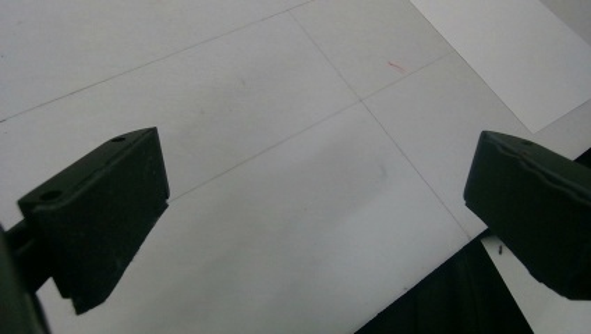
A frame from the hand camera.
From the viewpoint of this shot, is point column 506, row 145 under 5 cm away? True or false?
False.
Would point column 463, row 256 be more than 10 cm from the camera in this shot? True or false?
True.
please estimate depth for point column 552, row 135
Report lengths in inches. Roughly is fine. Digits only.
8
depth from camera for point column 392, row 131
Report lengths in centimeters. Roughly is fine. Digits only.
19
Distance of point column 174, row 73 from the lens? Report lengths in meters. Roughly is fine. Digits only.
0.19
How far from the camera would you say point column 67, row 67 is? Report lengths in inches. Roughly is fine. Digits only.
7
